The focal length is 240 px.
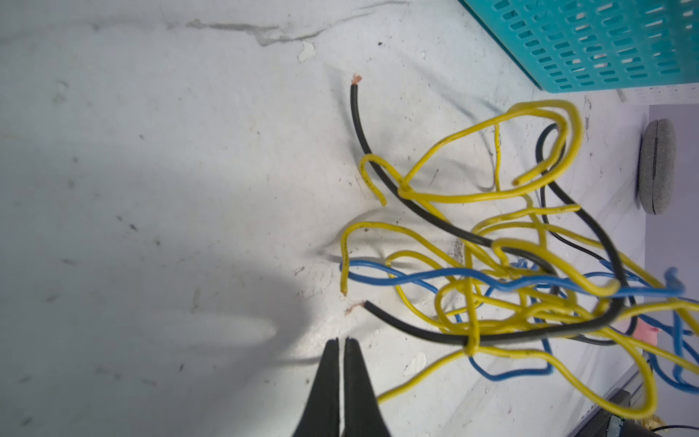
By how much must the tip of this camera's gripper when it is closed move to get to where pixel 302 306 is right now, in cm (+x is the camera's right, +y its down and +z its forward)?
(-1.7, -1.4, 1.2)

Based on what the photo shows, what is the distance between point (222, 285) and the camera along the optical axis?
90 millimetres

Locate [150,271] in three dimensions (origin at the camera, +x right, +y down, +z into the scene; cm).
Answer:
(-6.2, 1.7, 7.9)

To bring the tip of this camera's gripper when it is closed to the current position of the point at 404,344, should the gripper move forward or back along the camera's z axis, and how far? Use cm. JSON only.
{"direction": "forward", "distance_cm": 4.4}

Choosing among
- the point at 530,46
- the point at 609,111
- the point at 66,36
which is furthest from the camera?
the point at 609,111

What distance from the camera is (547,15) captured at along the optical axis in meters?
0.147

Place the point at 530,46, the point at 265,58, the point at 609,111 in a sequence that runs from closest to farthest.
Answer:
the point at 265,58 < the point at 530,46 < the point at 609,111

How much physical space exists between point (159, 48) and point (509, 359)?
27.7 cm

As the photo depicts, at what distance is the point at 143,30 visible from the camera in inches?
3.05

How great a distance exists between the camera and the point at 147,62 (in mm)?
78

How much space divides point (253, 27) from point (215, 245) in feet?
0.258

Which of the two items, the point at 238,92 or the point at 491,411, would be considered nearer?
the point at 238,92

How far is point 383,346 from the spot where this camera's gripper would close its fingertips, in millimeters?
45

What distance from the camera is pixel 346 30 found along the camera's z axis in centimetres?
11.5

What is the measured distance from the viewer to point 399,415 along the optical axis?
137 mm

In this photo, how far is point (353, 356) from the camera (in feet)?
0.268

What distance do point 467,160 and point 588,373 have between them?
1.102ft

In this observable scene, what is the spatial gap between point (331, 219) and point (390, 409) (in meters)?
0.104

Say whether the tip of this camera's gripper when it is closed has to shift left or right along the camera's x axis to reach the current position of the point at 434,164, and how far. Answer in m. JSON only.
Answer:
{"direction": "right", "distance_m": 0.056}

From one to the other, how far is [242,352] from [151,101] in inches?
3.45

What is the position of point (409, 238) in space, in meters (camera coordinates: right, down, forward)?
(0.037, 0.012, 0.139)

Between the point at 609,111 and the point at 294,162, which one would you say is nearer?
the point at 294,162

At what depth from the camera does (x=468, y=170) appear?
16.6 cm

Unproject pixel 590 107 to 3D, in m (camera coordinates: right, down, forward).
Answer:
(0.296, -0.120, 0.293)

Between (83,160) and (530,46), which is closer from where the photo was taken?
(83,160)

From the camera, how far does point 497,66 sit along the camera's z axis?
0.604ft

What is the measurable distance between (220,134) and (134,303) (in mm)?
59
